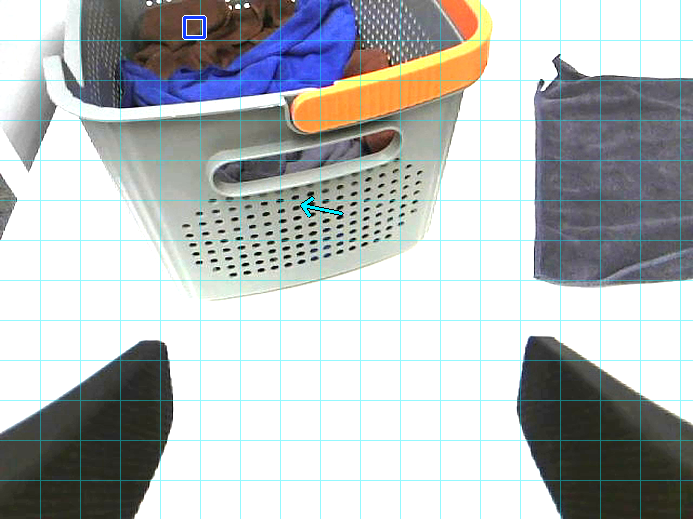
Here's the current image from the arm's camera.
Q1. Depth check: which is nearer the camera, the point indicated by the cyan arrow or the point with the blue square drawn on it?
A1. the point indicated by the cyan arrow

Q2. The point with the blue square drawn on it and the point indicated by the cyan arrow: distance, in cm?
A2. roughly 31.4 cm

